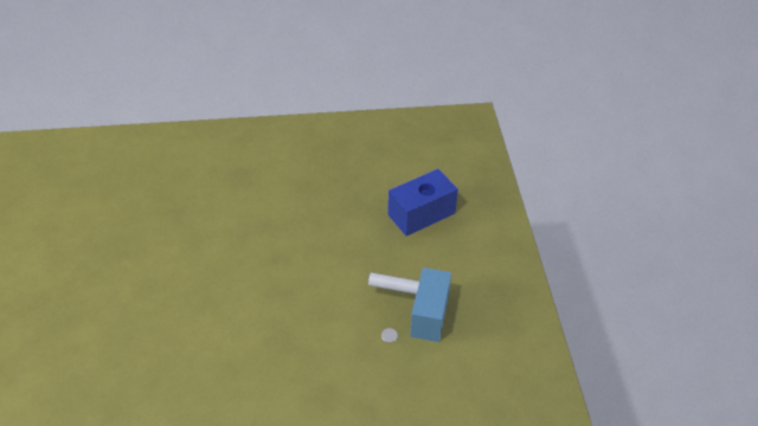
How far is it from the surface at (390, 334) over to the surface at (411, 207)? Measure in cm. About 19 cm
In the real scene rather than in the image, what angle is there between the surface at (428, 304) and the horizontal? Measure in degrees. About 0°
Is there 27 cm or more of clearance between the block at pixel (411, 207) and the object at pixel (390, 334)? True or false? False
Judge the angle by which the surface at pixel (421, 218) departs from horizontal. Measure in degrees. About 90°
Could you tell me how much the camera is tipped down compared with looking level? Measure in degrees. About 47°
